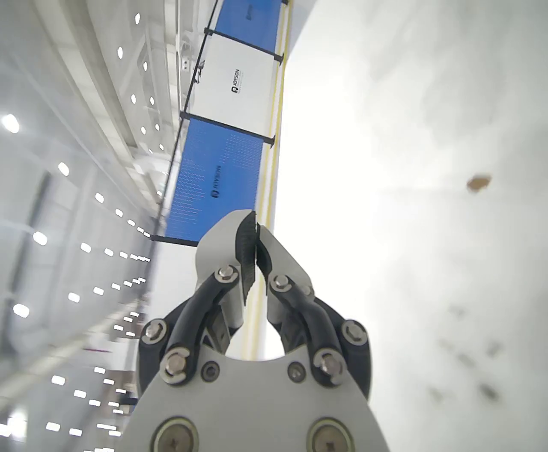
is the spot at pixel (153, 182) more distant from the lens than the spot at pixel (220, 75)
[a] Yes [b] No
a
is the spot at pixel (37, 200) more distant from the lens than the spot at pixel (348, 163)
[a] Yes [b] No
a
is the spot at pixel (467, 206) more distant from the lens than the spot at pixel (60, 408)
[a] Yes [b] No
b
Depth estimate for the spot at pixel (100, 303), please.
[a] 6ft [b] 11ft
b
how far is it the spot at pixel (348, 163) to the spot at pixel (100, 303)
[a] 25ft [b] 15ft [c] 43ft [d] 73ft
b
What is the distance between the spot at pixel (60, 408) and the spot at pixel (220, 75), measured point to point?
[a] 17ft [b] 25ft [c] 11ft [d] 36ft
a
I want to know how far the spot at pixel (467, 206) is from the spot at pixel (37, 200).
[a] 13ft [b] 6ft
a
